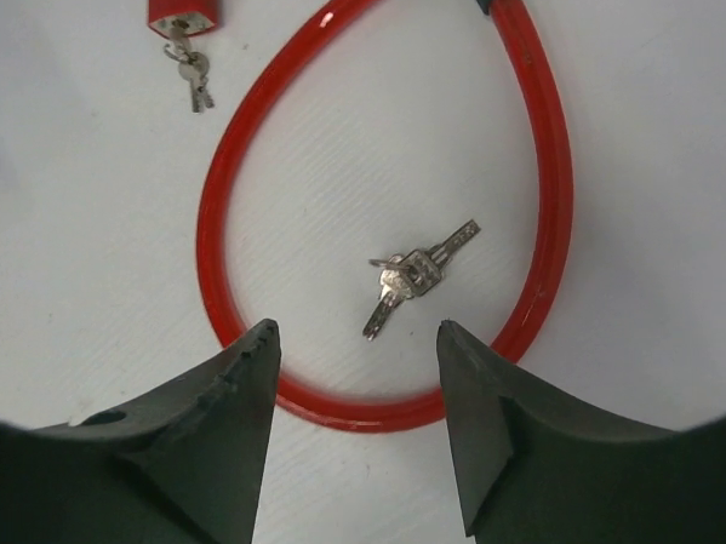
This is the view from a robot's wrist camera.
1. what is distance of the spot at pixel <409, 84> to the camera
Around 21.5 cm.
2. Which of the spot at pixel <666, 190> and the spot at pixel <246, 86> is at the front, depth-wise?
The nearer one is the spot at pixel <666, 190>.
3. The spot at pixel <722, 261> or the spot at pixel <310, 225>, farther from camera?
The spot at pixel <310, 225> is the more distant one.
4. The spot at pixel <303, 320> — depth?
22.6 cm or so.
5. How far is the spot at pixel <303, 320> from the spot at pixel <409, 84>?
I get 12.0 cm.
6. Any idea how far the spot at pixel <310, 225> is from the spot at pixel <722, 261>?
It's about 17.1 cm.
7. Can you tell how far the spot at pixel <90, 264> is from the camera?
Close to 26.2 cm.
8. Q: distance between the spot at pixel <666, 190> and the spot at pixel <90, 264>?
28.5 cm
